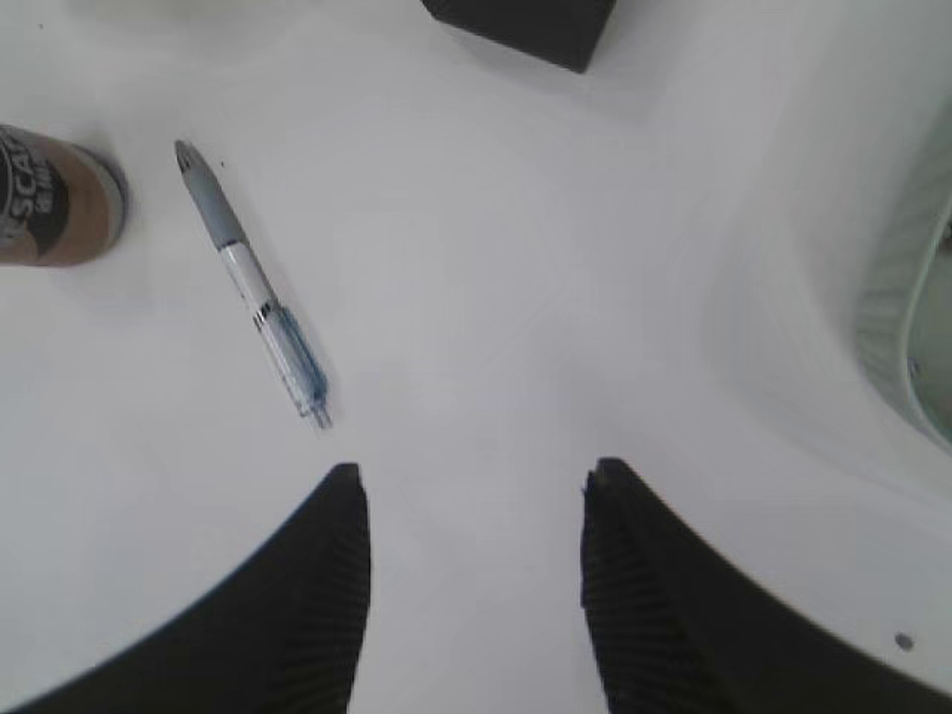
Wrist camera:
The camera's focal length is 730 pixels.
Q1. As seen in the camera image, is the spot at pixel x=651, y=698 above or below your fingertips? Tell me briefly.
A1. The spot at pixel x=651, y=698 appears below the fingertips in the camera image.

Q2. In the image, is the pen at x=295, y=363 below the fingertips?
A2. No.

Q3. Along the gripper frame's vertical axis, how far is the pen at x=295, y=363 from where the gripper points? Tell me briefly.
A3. The gripper should go 7.4 centimeters down.

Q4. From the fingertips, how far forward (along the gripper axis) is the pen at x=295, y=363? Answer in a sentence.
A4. Measured along the approach axis, the fingertips are short of the pen by 18.9 centimeters.

